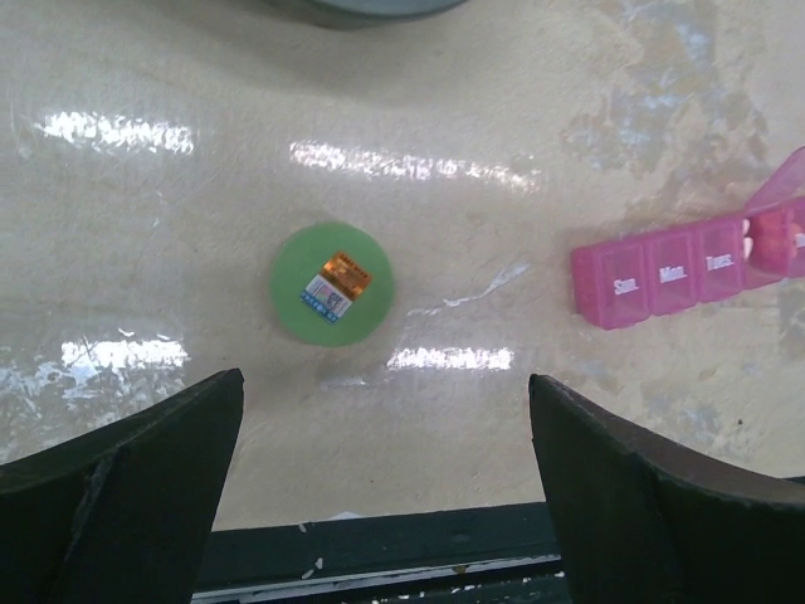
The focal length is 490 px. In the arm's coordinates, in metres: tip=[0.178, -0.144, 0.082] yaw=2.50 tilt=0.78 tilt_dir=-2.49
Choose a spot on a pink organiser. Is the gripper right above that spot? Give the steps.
Pink organiser: pixel (630, 279)
Going straight down, the gripper lands at: (347, 345)
Offset right in the image ~ 0.126 m
Offset up in the image ~ 0.030 m
Image right, in the arm's axes = (cos(yaw), sin(yaw)) = (cos(2.50), sin(2.50)) = (-0.801, 0.598)
Image up, in the arm's axes = (-sin(yaw), cos(yaw)) = (-0.598, -0.801)
Move = offset right * image right + offset up * image up = 0.126 * (-0.801, 0.598) + 0.030 * (-0.598, -0.801) = (-0.119, 0.051) m
New position = tip + move = (0.178, -0.144) + (-0.119, 0.051) = (0.059, -0.093) m
Length of the move = sqrt((-0.119)**2 + 0.051**2) = 0.129 m
Lined up (within 0.02 m)? 0.129 >= 0.02, so no
